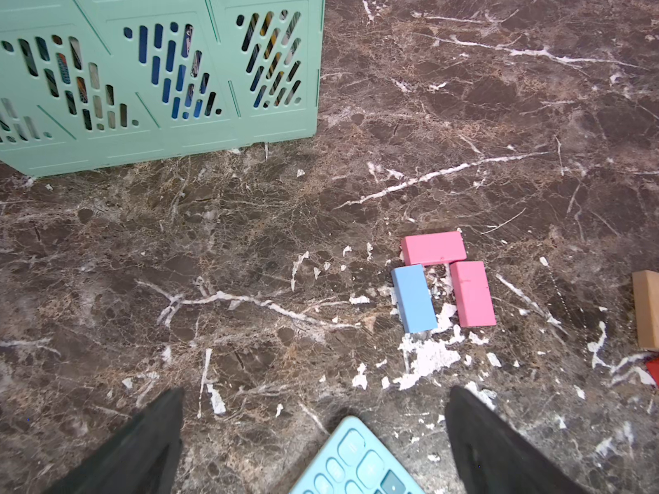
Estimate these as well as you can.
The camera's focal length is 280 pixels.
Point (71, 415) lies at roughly 234 millimeters from the camera.
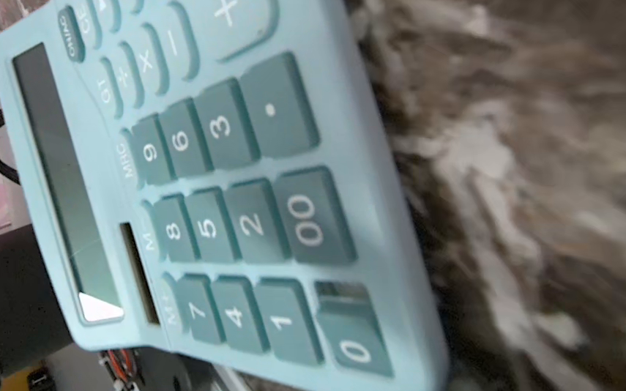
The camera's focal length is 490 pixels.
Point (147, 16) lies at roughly 107 millimeters from the camera.
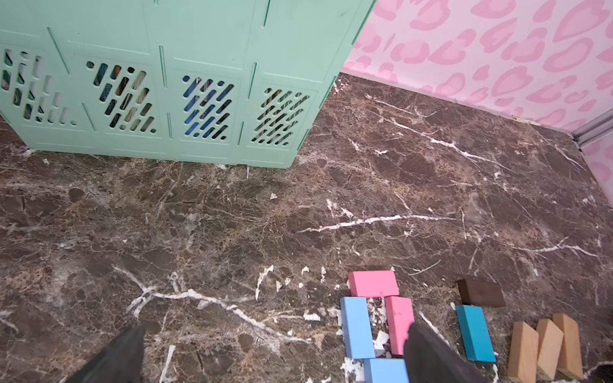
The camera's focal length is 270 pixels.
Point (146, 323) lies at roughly 261 millimeters from the camera.
